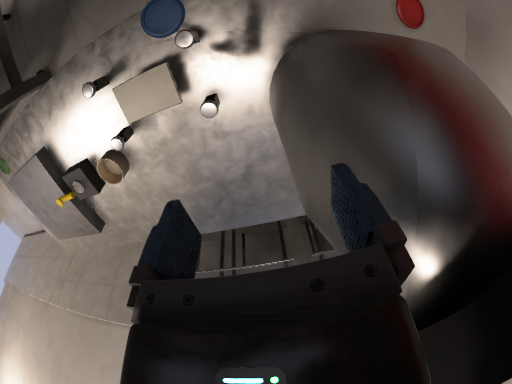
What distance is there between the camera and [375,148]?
0.142 m

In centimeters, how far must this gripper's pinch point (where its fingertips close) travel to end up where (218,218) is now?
64.7

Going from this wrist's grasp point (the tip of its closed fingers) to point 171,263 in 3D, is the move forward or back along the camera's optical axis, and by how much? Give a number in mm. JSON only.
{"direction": "back", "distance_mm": 32}

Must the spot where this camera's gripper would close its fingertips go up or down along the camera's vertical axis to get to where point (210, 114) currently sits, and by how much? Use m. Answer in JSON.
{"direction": "up", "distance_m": 0.172}

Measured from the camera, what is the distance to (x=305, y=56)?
277mm

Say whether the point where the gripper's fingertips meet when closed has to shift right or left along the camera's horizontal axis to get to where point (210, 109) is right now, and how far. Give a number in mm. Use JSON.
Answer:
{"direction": "left", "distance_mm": 97}

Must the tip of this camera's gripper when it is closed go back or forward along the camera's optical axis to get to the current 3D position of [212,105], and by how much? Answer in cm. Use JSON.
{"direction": "forward", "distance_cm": 26.3}

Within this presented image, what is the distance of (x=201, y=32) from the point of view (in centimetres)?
34.2

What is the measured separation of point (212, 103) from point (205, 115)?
0.103 feet

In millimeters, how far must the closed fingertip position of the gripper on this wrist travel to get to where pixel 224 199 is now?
570

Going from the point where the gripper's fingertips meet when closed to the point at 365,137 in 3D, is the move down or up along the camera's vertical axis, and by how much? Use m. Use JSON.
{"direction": "up", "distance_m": 0.053}

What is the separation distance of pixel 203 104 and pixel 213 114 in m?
0.031

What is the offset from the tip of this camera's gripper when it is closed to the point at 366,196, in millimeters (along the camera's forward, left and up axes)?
(-44, -50, 6)

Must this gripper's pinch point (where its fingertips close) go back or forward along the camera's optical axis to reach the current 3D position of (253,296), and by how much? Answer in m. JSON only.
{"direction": "back", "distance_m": 0.072}

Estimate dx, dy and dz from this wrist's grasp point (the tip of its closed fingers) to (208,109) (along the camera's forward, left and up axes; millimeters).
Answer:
(268, 101, 181)

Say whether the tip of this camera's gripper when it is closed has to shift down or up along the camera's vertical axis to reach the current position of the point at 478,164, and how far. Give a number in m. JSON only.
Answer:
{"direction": "up", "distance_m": 0.027}

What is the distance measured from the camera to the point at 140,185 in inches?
24.48

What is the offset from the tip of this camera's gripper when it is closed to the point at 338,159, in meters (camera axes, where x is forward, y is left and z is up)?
(0.045, -0.074, 0.038)

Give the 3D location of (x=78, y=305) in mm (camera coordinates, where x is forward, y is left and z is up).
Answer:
(1138, 1573, -1006)

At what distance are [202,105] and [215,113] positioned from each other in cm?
3.3
